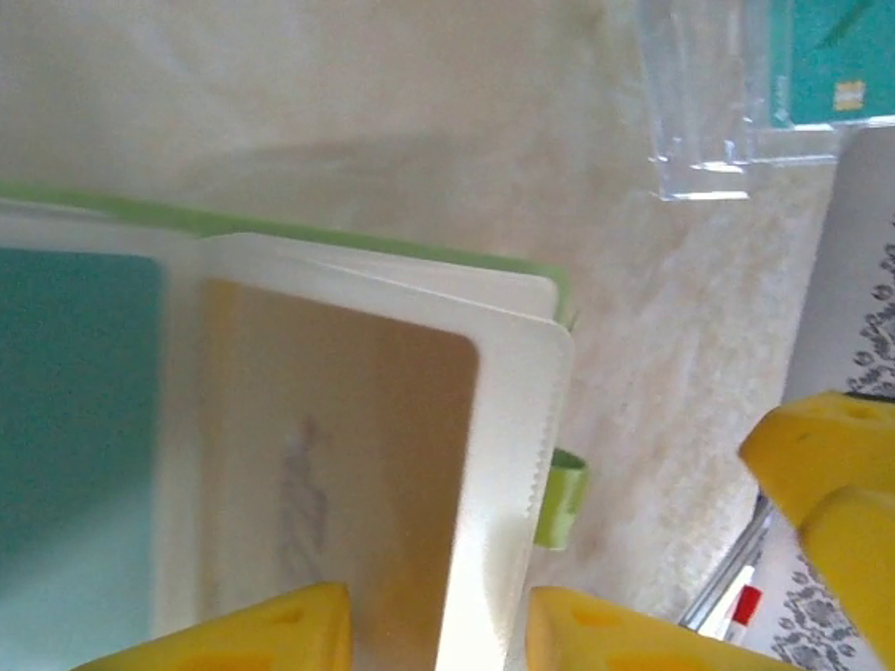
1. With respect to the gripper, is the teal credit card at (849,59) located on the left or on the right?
Right.
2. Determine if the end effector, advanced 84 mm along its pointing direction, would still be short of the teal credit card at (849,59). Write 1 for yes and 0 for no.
1
